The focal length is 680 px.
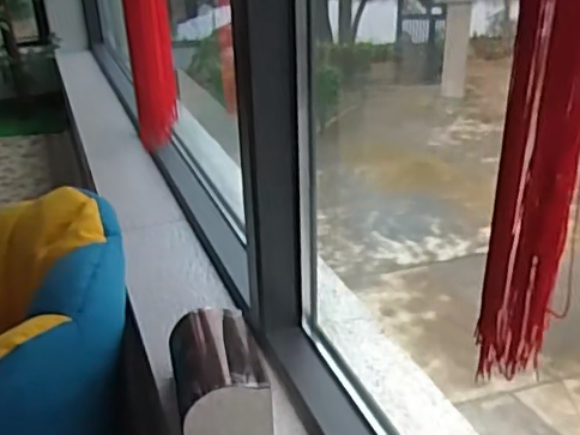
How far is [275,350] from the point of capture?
3.579 ft

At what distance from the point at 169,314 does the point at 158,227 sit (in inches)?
15.85

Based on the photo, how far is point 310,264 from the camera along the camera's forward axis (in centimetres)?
111.9

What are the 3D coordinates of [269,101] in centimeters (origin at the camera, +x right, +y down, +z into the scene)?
(-3.2, -16.3, 98.8)

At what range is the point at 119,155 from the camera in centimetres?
209.0

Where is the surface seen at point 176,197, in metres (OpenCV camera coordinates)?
(-0.291, -0.051, 1.732)

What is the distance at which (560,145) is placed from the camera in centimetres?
34.3

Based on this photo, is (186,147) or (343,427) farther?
(186,147)

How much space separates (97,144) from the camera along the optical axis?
219.4 centimetres

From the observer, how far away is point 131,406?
135.1cm

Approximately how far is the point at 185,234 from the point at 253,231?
1.731 ft

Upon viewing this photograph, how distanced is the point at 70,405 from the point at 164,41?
0.798 meters

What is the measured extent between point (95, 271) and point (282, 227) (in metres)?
0.382

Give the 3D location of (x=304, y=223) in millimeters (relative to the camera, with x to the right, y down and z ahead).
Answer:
(22, 11, 1082)

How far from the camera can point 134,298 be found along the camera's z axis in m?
1.324

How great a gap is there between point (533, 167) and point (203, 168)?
156.6 cm

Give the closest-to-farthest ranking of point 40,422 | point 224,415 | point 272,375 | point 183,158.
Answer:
point 224,415, point 272,375, point 40,422, point 183,158

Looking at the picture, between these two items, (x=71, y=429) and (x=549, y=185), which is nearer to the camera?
(x=549, y=185)

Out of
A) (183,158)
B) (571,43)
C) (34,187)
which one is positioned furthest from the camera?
(34,187)

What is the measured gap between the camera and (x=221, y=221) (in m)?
1.592

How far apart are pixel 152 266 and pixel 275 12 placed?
68.0 centimetres

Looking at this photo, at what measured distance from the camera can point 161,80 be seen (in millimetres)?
1519

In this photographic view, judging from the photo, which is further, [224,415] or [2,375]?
[2,375]
